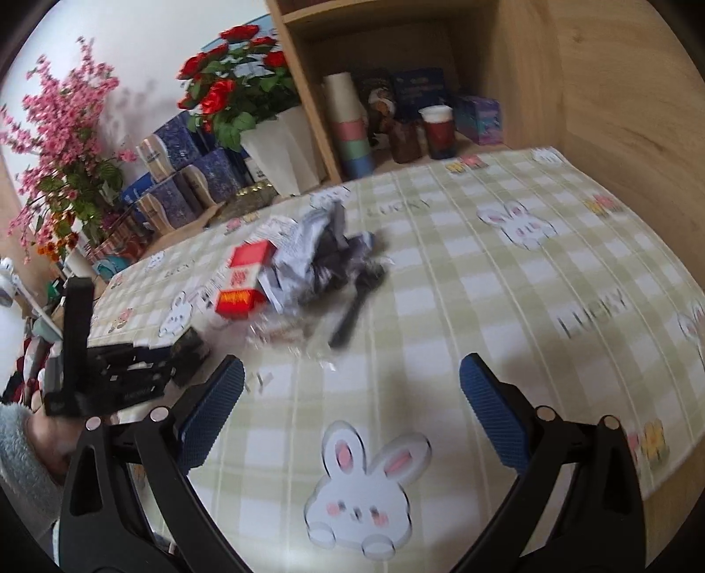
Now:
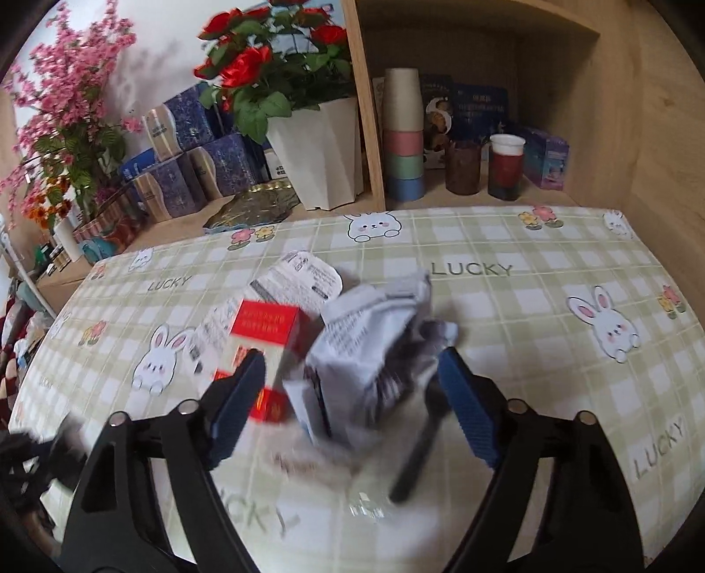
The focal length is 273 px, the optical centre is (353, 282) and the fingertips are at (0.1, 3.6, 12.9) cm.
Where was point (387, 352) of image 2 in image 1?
[315, 245]
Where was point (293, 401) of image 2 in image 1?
[264, 287]
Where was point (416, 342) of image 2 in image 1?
[345, 248]
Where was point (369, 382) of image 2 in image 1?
[307, 266]
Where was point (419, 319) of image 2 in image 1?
[341, 230]
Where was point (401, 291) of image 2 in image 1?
[319, 208]
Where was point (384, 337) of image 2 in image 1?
[312, 236]
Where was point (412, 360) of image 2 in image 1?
[346, 262]
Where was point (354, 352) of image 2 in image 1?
[297, 250]
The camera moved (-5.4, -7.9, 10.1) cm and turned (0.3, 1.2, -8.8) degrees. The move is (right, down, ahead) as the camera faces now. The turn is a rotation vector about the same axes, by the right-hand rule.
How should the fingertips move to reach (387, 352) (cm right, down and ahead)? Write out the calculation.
Same point in image 1: (315, 245)
Lens distortion: small
Without the rotation = (315, 245) rotated by (-0.3, -1.2, 8.8) degrees = (315, 241)
Shift in y = 241 - 352 = -111 px
Pixels from centre = 241 - 282 = -41 px
Depth = (focal length * move down - pixels from centre * move ahead) / shift = (273 * (-7.9) - (-41) * 10.1) / (-111) = (-2156.7 - (-414.1)) / (-111) = -1742.6 / (-111) = 15.7 cm
Right of the camera = (x - centre x) * depth / focal length = (387 - 353) * 15.7 / 273 = 2.0 cm
Down from the camera = (y - centre y) * depth / focal length = (352 - 282) * 15.7 / 273 = 4.0 cm
From the fingertips = (right, down, depth) - fingertips = (2.0, 4.0, 15.7) - (0.1, 3.6, 12.9) = (1.9, 0.4, 2.8) cm
If I closed now, would that point be between the fingertips? no
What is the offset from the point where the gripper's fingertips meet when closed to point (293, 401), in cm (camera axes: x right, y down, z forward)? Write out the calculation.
Same point in image 1: (264, 287)
Lens distortion: too large to triangulate
Depth by eye ≈ 14.6 cm
Right of the camera ≈ -3.5 cm
Down from the camera ≈ 7.0 cm
From the fingertips = (right, down, depth) - fingertips = (-3.5, 7.0, 14.6) - (0.1, 3.6, 12.9) = (-3.6, 3.4, 1.7) cm
If I closed now, would that point be between the fingertips? no
